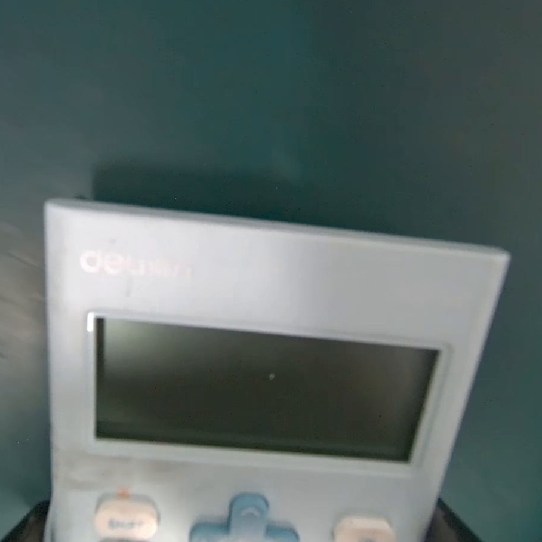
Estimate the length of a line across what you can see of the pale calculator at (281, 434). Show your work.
Real size ≈ 7.4 cm
Edge pixels: (51, 434), (455, 434)
Apparent size = 455 − 51 = 404 px
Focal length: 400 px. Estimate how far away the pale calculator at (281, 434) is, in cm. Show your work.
Distance = focal length × real size ÷ apparent size = 400 × 7.4 ÷ 404 = 7.3 cm
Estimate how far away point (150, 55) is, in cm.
6.8
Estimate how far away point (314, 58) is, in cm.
7.0
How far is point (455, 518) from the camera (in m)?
0.083
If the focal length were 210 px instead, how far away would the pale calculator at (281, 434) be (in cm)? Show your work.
Distance = focal length × real size ÷ apparent size = 210 × 7.4 ÷ 404 = 3.8 cm
